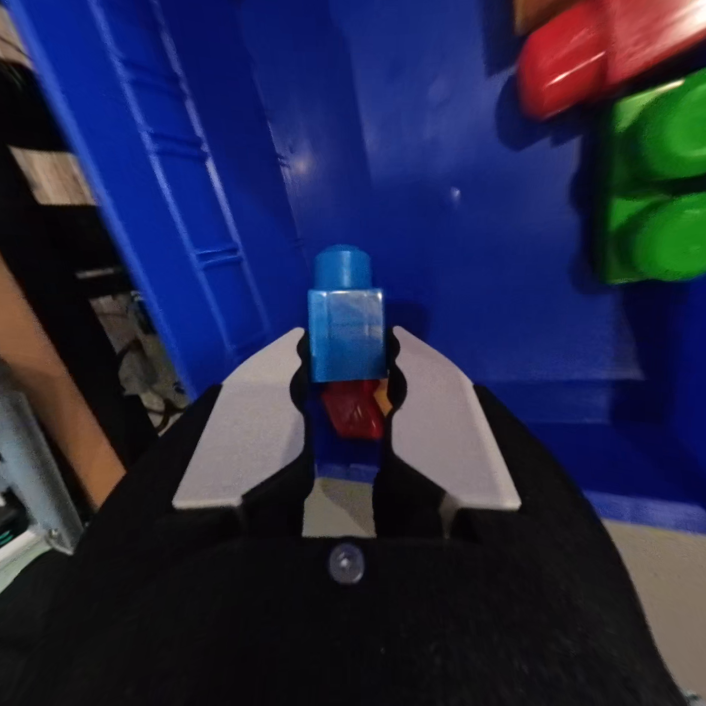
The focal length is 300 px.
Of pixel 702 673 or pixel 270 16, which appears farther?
pixel 702 673

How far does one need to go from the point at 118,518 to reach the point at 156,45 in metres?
0.175

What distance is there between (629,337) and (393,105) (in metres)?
0.158

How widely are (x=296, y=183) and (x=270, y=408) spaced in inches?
6.04

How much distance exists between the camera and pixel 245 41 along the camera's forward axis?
162 millimetres

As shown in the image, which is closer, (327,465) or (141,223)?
(141,223)

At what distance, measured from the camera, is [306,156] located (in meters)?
0.173

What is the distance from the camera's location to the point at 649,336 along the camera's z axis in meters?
0.141

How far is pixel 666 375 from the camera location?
14.4 cm

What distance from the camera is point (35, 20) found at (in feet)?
0.306

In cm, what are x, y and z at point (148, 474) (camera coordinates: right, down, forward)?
(-4.5, 2.7, 6.7)

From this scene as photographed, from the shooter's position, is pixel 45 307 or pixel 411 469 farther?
pixel 45 307

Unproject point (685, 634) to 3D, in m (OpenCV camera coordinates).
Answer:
(0.210, 0.178, 0.192)

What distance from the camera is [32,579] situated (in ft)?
1.788

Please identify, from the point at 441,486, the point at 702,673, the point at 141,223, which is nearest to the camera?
the point at 441,486

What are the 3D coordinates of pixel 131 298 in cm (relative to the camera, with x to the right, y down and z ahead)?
(-108.7, -26.6, 147.3)

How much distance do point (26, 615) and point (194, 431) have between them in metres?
0.775

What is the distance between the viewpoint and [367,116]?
0.499 ft

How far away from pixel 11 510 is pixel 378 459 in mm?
553

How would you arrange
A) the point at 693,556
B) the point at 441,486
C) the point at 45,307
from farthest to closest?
the point at 45,307, the point at 693,556, the point at 441,486

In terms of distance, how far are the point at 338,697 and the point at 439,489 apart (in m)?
0.036

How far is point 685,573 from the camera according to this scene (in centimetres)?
17.8

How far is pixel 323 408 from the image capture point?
207 millimetres
